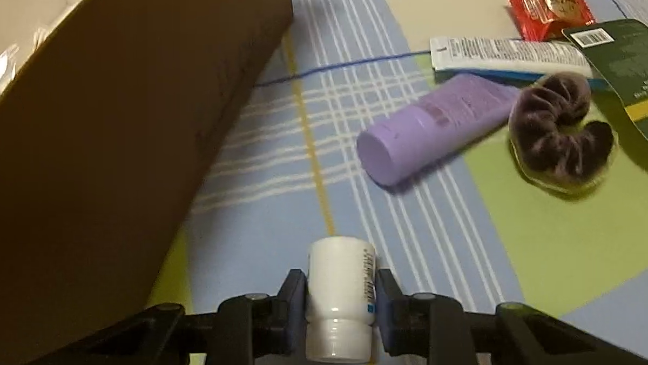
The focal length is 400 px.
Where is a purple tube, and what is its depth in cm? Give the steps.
Position in the image: (432, 123)
Edges: (420, 96), (456, 154)
Size in pixels = √((456 − 420)² + (154 − 96)²) = 68 px
Actual size ≈ 3.4 cm
Depth = focal length × actual size / size in pixels = 400 × 3.4 / 68 = 20.0 cm
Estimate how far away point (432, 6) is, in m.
0.27
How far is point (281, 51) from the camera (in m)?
0.25
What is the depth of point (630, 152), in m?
0.20
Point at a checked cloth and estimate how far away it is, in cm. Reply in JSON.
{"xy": [566, 269], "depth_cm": 17.1}
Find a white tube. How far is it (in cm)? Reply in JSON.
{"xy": [506, 52], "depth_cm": 22.1}
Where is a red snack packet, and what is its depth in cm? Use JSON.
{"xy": [547, 8], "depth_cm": 23.9}
